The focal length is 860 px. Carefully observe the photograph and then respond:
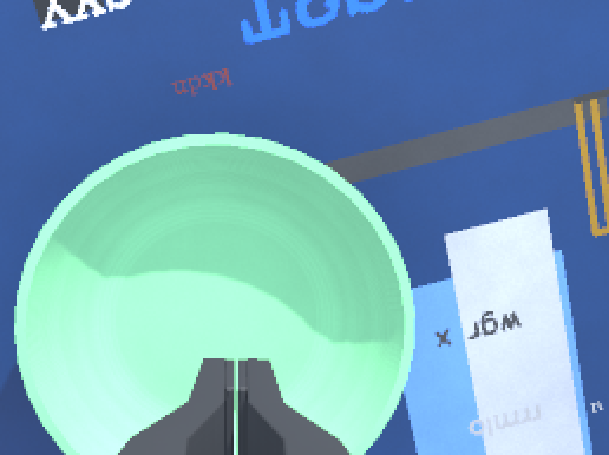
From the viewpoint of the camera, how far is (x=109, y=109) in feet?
0.828

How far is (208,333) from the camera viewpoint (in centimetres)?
26.1

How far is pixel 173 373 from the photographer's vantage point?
0.262m

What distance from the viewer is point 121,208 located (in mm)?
246

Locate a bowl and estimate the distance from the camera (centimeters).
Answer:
(211, 286), 25.9 centimeters

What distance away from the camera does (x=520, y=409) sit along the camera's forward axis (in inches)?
11.05

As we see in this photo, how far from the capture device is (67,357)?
0.820ft

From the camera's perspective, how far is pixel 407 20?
258 millimetres
